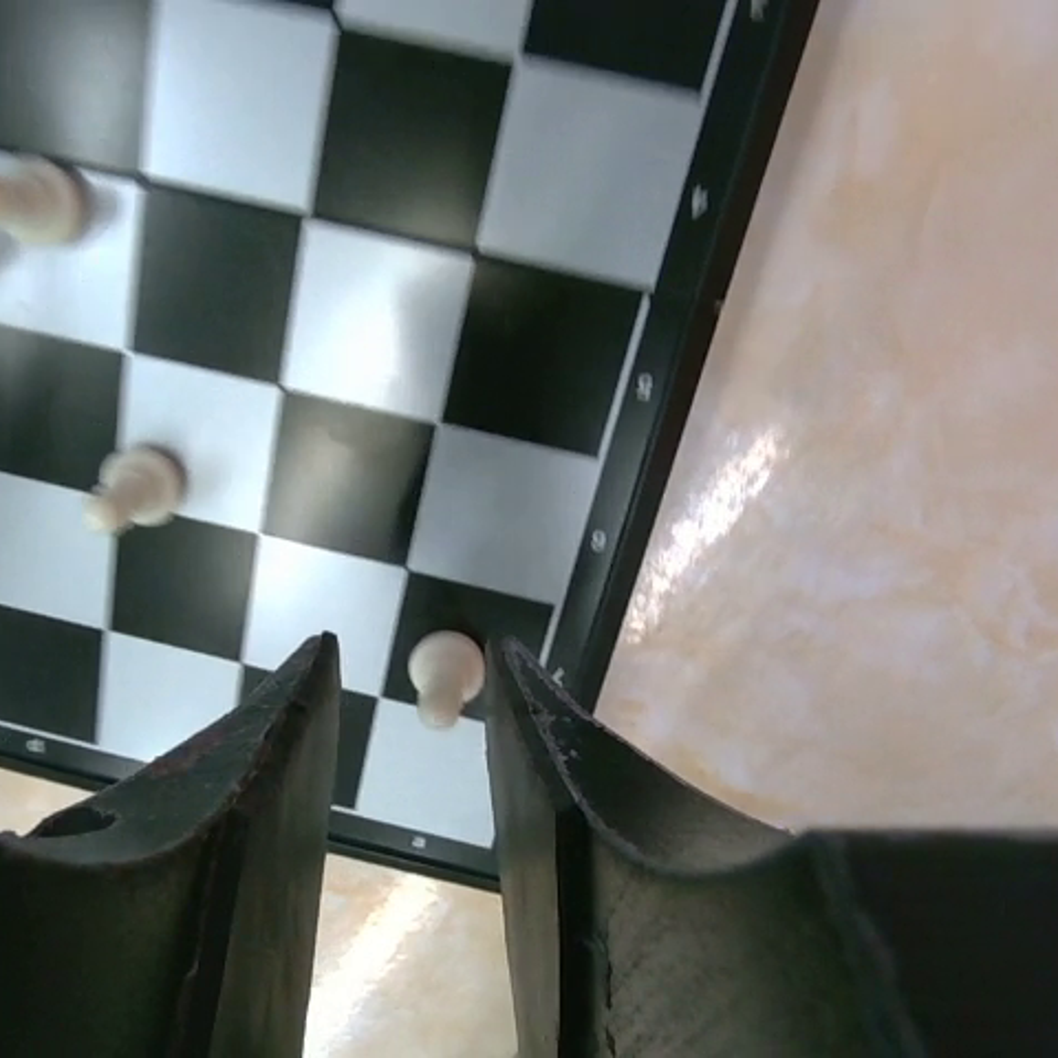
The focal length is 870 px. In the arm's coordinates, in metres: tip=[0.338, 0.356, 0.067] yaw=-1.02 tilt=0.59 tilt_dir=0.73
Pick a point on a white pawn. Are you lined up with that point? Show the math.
White pawn: at (446, 660)
Going straight down, the gripper lands at: (432, 586)
Error right in the picture ~ 0.003 m
Error up in the picture ~ -0.015 m
Picture right, in the arm's axes = (cos(yaw), sin(yaw)) = (cos(-1.02), sin(-1.02)) = (0.523, -0.852)
Picture up, in the arm's axes = (-sin(yaw), cos(yaw)) = (0.852, 0.523)
Move = error right * picture right + error up * picture up = 0.003 * (0.523, -0.852) + (-0.015) * (0.852, 0.523) = (-0.011, -0.010) m
Target = tip + move = (0.338, 0.356) + (-0.011, -0.010) = (0.327, 0.346) m
Distance to move = sqrt((-0.011)**2 + (-0.010)**2) = 0.015 m
Lined up (within 0.02 m)? 0.015 < 0.02, so yes
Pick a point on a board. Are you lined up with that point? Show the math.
Board: at (382, 276)
Going straight down, the gripper lands at: (432, 586)
Error right in the picture ~ -0.010 m
Error up in the picture ~ 0.062 m
Picture right, in the arm's axes = (cos(yaw), sin(yaw)) = (cos(-1.02), sin(-1.02)) = (0.523, -0.852)
Picture up, in the arm's axes = (-sin(yaw), cos(yaw)) = (0.852, 0.523)
Move = error right * picture right + error up * picture up = -0.010 * (0.523, -0.852) + 0.062 * (0.852, 0.523) = (0.048, 0.041) m
Target = tip + move = (0.338, 0.356) + (0.048, 0.041) = (0.386, 0.397) m
Distance to move = sqrt(0.048**2 + 0.041**2) = 0.063 m
Lined up (within 0.02 m)? 0.063 >= 0.02, so no
